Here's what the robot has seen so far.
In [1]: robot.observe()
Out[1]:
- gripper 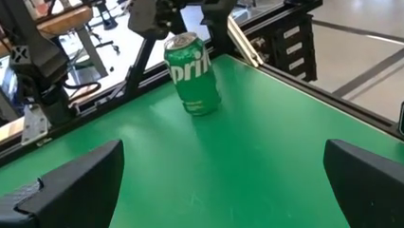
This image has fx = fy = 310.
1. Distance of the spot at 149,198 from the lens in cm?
40.1 centimeters
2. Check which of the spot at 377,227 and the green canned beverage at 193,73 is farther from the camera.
The green canned beverage at 193,73
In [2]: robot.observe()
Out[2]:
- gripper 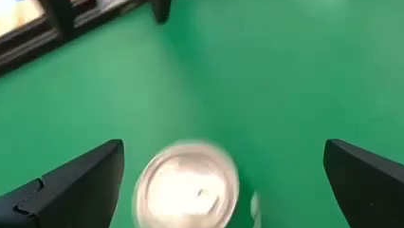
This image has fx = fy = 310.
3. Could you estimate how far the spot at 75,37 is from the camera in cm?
44.7 centimeters
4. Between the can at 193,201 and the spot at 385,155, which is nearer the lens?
The can at 193,201
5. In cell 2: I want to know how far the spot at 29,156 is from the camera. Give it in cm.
34.1 centimeters
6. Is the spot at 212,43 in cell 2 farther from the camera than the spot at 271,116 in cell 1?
No
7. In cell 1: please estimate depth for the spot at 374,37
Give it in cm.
208.0 centimeters
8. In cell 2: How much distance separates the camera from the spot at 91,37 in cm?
44.2 centimeters
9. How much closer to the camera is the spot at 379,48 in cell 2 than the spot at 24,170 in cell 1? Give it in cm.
20.3 centimeters
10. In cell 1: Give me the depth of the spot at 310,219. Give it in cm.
31.6 centimeters
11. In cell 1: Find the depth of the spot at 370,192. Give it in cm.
8.5 centimeters
